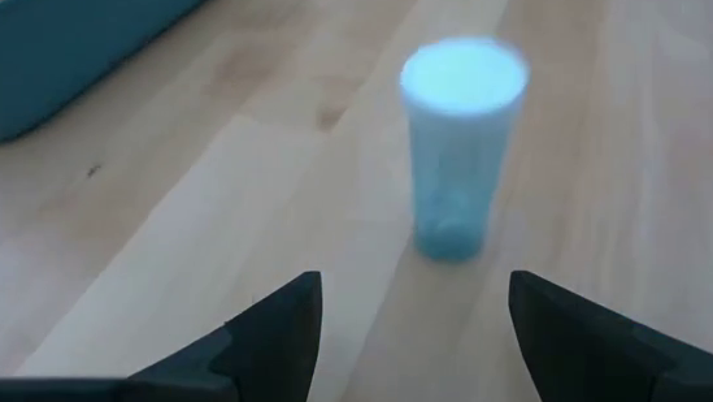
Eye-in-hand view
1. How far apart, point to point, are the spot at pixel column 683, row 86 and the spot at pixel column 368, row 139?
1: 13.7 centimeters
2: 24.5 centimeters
1
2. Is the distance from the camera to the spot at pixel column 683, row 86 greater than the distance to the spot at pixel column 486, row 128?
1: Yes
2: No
1
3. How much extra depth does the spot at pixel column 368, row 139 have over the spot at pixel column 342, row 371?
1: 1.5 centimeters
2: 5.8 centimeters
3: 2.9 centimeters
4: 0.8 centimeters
2
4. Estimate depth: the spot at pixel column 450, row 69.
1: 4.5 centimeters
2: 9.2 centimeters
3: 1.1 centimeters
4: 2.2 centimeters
2
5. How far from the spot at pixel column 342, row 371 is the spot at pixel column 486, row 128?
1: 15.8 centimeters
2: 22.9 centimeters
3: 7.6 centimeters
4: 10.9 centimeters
3
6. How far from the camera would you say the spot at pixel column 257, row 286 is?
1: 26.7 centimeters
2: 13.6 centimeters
2
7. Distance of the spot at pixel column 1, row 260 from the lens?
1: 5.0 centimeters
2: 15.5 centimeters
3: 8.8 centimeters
2
